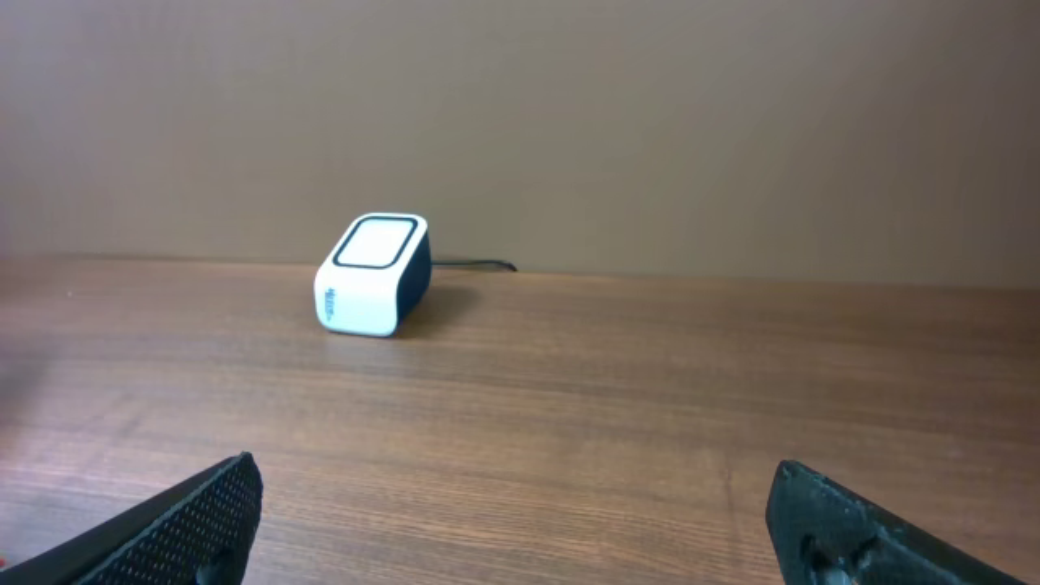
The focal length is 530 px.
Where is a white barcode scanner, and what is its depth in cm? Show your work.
Location: (374, 273)
Edge pixels: (317, 274), (429, 274)
Size in pixels = 429 - 317 = 112 px
Actual size ≈ 11.1 cm
Depth = focal length · actual size / size in pixels = 530 · 11.1 / 112 = 52.5 cm
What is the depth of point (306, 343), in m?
0.508
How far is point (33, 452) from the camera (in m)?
0.385
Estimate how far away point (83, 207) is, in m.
0.721
